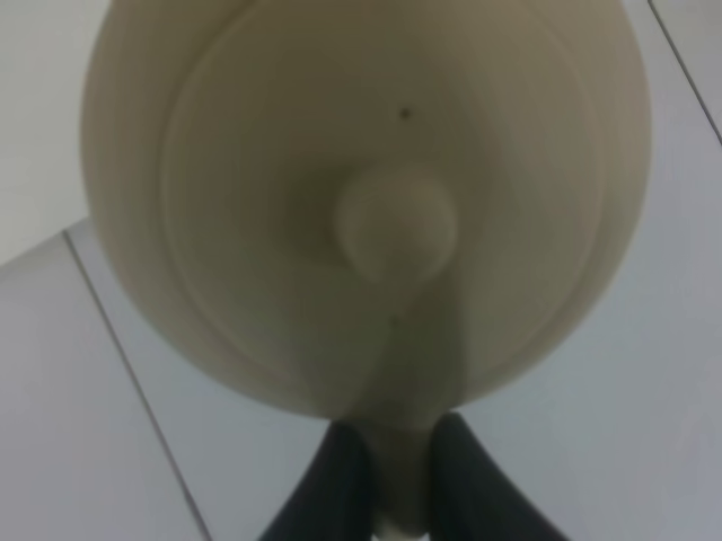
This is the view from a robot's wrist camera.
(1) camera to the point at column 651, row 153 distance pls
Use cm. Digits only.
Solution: 42.2
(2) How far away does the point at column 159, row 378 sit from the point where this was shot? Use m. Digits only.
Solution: 0.447
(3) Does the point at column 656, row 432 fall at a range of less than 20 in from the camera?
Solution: Yep
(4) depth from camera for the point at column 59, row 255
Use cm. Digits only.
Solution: 45.6
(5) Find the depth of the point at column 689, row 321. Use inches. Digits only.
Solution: 16.8
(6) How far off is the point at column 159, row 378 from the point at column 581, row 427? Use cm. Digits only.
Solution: 27.1
